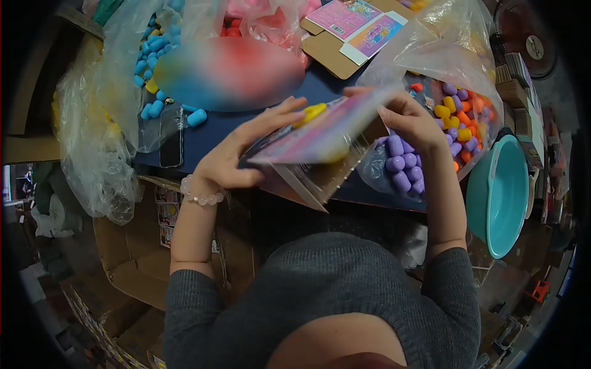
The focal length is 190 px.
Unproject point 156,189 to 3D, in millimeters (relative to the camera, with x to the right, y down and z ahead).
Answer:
(-764, 64, 853)

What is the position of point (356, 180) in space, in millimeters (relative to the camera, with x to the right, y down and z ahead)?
(128, 6, 382)

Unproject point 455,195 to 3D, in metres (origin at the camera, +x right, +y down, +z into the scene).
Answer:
(0.258, 0.029, 0.223)

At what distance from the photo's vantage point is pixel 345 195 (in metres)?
0.392

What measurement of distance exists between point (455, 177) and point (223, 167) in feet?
1.098

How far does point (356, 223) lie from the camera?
1.458 feet

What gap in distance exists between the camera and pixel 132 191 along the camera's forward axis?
0.384 metres

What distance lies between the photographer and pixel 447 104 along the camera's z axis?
0.354 meters

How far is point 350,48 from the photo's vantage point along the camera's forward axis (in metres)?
0.334

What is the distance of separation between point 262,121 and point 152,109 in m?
0.391

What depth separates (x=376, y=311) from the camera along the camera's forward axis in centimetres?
17.0

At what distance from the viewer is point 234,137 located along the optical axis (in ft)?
0.717

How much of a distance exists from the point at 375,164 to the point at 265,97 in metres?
0.277

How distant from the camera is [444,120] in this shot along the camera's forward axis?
35.0cm

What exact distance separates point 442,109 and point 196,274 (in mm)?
640

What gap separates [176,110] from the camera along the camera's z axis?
0.387 metres
